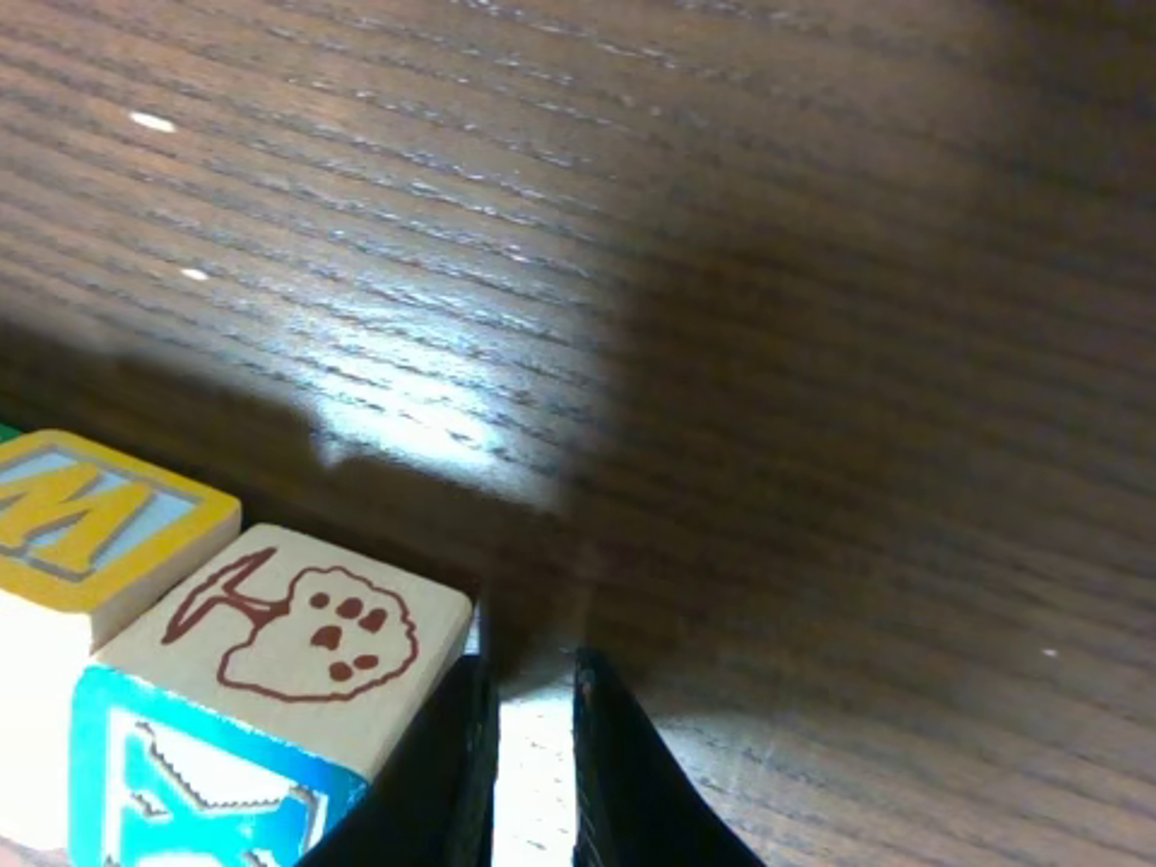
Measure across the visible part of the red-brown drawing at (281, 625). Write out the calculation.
Physical size: about 2.6 cm
Opposite edges: (186, 598), (411, 663)
Size in the image = sqrt((411 - 186)^2 + (663 - 598)^2) = 234 px
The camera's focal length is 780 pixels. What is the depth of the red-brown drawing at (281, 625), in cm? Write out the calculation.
Depth = focal length * physical size / size in the image = 780 * 2.6 / 234 = 8.7 cm
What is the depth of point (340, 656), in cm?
8.3
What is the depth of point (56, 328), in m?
0.099
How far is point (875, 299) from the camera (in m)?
0.079
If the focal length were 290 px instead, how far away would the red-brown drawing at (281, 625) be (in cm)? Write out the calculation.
Depth = focal length * physical size / size in the image = 290 * 2.6 / 234 = 3.2 cm
